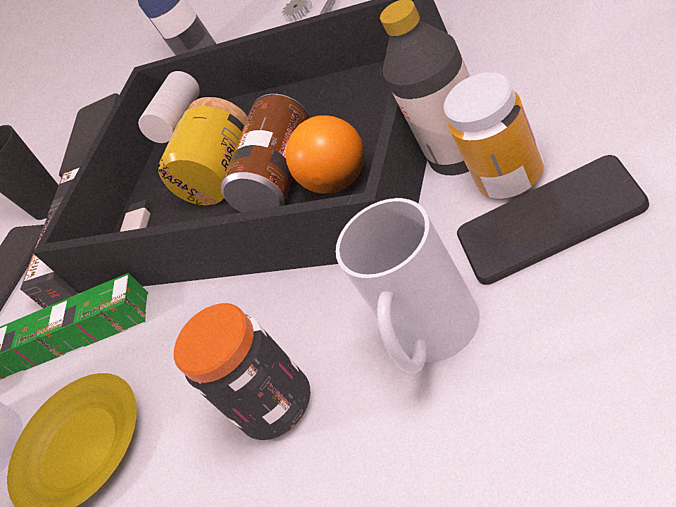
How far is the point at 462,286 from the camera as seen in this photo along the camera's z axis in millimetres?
603

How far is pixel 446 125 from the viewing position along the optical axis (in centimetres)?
69.9

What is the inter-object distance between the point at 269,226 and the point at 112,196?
30.6 centimetres

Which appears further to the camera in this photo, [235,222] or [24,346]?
[24,346]

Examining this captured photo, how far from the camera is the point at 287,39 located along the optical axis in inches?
35.93

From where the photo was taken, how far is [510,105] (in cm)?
63.3

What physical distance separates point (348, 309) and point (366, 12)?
13.75 inches

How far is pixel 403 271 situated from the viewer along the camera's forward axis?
0.546m

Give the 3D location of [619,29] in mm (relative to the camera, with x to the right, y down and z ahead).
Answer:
(271, -215, 770)

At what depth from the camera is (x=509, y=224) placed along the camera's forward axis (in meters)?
0.667

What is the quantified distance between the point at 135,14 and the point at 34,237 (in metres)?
0.496

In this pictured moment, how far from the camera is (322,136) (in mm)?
746

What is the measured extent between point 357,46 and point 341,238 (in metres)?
0.383

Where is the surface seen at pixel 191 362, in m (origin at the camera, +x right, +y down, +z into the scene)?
(-0.107, 0.080, 0.585)

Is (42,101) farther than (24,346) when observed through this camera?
Yes

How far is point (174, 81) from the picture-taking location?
905mm

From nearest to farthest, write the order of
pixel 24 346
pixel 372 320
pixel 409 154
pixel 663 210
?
pixel 663 210, pixel 372 320, pixel 409 154, pixel 24 346
